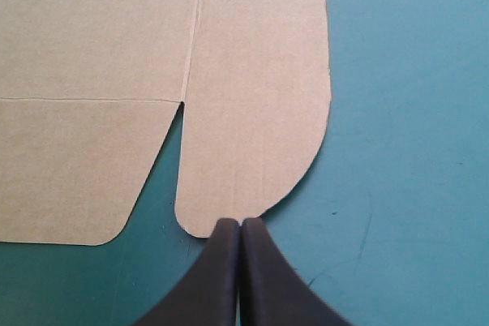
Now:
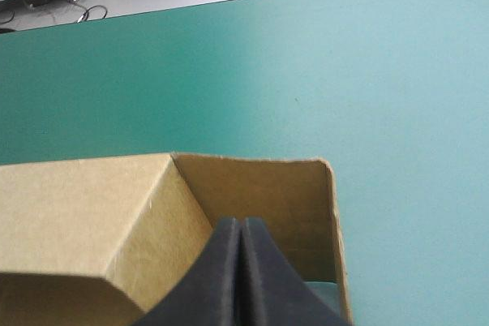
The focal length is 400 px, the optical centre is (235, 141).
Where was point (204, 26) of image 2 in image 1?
out of view
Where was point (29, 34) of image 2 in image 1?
out of view
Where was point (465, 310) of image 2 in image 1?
[470, 10]
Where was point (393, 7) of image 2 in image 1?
out of view
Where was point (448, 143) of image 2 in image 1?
out of view
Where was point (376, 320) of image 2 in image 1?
[364, 22]
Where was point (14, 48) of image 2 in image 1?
out of view
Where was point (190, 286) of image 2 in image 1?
on the gripper
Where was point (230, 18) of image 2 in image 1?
out of view
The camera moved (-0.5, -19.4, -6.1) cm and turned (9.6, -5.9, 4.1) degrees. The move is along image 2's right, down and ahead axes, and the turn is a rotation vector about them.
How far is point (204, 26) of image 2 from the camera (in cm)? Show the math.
Same point in image 1: out of view, so can't triangulate
Depth by eye ≈ 60.7 cm
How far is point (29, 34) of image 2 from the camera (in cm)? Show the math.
Same point in image 1: out of view, so can't triangulate
Depth by eye ≈ 70.7 cm
